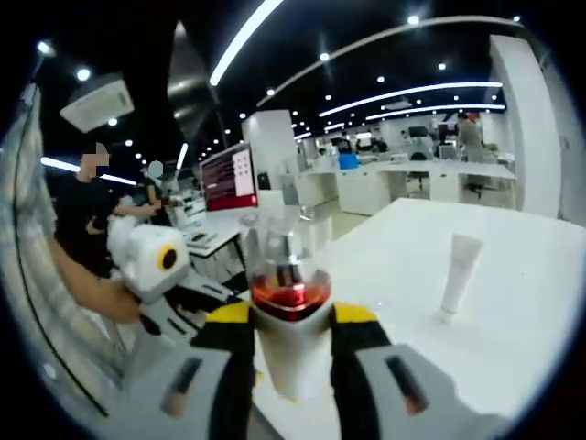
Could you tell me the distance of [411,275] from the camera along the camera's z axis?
1.388 ft

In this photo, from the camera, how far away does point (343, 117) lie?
5.030 m

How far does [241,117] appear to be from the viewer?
15.151 ft

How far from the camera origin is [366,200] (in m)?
2.732

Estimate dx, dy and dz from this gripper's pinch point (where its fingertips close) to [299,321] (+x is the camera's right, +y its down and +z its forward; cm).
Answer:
(-0.8, -0.7, -4.6)

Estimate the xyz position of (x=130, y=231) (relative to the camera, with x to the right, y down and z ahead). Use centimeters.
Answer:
(-16.0, 1.3, 13.7)

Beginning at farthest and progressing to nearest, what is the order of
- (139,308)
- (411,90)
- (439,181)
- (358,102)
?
1. (358,102)
2. (411,90)
3. (439,181)
4. (139,308)

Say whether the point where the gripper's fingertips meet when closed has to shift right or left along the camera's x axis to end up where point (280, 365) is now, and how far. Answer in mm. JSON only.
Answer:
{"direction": "left", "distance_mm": 19}

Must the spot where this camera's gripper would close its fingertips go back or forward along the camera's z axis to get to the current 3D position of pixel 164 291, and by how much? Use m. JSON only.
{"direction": "forward", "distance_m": 0.031}

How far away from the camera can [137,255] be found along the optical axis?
0.130 m

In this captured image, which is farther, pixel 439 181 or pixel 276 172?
pixel 276 172

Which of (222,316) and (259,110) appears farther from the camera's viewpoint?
(259,110)

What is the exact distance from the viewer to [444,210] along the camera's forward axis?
72.8cm

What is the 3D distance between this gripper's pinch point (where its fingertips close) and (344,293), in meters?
0.359

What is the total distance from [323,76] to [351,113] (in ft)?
6.960

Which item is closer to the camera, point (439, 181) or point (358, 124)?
point (439, 181)

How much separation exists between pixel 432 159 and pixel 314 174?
233.2 centimetres

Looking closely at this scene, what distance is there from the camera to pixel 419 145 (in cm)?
419.6

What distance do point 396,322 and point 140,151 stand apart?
5886mm

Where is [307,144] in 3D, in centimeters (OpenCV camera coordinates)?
(39.6, -212.8, 520.3)

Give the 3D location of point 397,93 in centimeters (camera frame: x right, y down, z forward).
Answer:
(266.5, -320.5, 357.6)

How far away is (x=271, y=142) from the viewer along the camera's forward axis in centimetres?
448.4

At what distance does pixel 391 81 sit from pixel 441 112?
2.292 m

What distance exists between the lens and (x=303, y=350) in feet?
0.286

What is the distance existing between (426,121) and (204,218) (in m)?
6.494

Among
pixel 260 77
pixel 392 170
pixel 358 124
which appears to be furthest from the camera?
pixel 358 124

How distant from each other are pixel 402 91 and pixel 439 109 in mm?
1764
